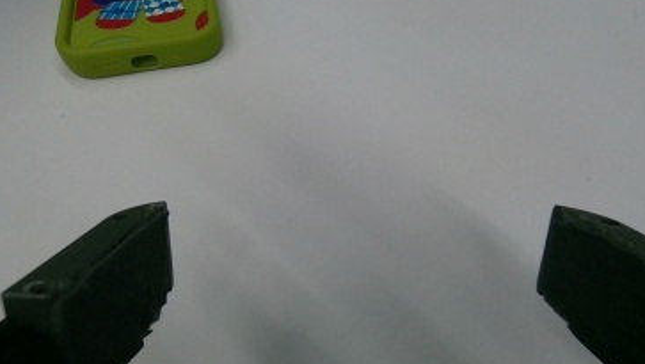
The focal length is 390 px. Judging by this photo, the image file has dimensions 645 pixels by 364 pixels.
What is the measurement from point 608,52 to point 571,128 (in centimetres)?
6.1

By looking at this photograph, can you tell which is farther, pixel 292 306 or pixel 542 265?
pixel 292 306

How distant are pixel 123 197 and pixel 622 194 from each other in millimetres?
191

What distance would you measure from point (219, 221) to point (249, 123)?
4.7 cm

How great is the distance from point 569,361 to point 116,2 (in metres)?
0.243

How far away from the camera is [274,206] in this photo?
14.4 cm

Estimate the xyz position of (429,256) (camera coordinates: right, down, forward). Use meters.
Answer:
(0.037, 0.026, 0.134)

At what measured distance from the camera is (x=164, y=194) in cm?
14.7

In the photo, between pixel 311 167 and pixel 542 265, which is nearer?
pixel 542 265

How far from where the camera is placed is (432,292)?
0.419 feet

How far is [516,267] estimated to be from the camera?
0.435 ft

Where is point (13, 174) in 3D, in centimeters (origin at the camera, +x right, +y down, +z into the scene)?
(-12.3, -0.3, 15.1)

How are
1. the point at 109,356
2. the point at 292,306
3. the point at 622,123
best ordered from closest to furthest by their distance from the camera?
the point at 109,356 → the point at 292,306 → the point at 622,123

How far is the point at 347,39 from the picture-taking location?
0.197 meters

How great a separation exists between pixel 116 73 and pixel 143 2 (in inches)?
1.68

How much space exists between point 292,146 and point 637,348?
12.3cm

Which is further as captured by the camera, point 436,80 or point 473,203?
point 436,80

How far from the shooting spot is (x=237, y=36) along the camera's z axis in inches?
7.80

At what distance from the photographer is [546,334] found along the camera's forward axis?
12.1 centimetres

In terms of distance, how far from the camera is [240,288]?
0.128 m

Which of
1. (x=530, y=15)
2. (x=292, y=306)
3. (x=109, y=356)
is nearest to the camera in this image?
(x=109, y=356)

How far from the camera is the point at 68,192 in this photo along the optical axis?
5.77 inches

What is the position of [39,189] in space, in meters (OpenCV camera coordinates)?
(-0.110, 0.003, 0.147)
